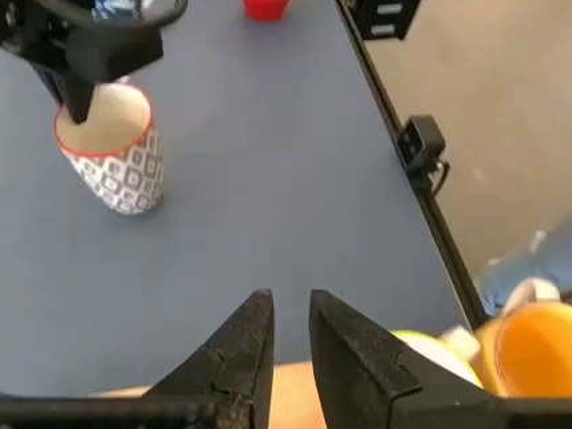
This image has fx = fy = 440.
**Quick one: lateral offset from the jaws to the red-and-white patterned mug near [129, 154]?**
About 11.7 cm to the left.

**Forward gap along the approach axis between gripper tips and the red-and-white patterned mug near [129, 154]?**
Roughly 27.5 cm.

